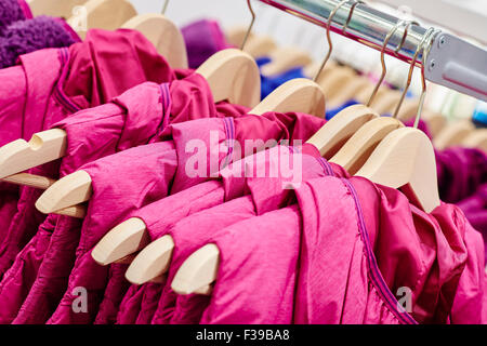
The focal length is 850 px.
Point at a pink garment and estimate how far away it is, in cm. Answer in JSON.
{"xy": [346, 262], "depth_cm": 64.3}
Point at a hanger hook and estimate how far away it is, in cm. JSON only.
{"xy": [422, 76], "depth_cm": 75.5}
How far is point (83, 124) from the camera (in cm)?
71.0
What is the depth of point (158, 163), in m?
0.696
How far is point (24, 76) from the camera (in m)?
0.764
